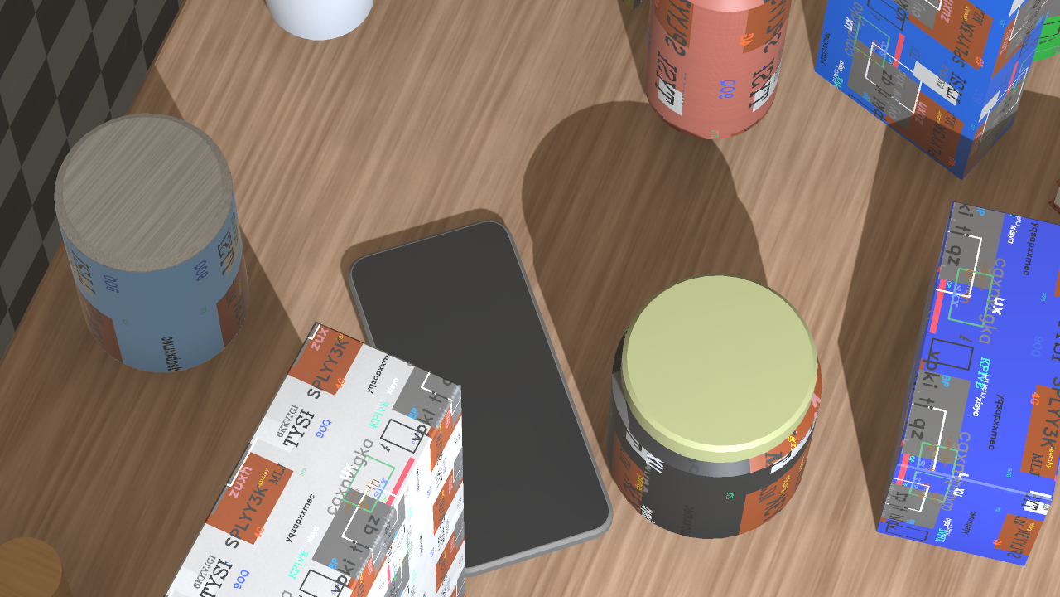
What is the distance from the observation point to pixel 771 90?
1443mm

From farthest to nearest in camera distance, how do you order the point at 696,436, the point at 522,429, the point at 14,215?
the point at 14,215 > the point at 522,429 > the point at 696,436

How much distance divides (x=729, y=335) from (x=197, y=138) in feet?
0.777

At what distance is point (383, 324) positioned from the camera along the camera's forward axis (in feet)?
4.627

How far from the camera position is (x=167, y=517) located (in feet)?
4.525

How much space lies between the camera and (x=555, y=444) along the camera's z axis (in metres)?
1.387

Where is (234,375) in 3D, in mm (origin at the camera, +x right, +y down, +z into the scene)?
(-130, 34, 1408)

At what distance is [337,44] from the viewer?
1480mm

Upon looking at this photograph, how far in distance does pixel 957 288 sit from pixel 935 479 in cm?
8.5

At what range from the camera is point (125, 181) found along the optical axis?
1.325 m

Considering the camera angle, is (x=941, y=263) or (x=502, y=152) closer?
(x=941, y=263)

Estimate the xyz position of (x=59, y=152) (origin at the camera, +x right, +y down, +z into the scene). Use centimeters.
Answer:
(-33.6, -10.4, 227.7)

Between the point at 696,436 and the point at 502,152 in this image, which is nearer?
the point at 696,436

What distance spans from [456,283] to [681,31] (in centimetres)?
15.2

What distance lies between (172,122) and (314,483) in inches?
11.71

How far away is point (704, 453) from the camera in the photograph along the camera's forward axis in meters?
1.296

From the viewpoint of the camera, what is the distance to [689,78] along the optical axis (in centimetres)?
140.9
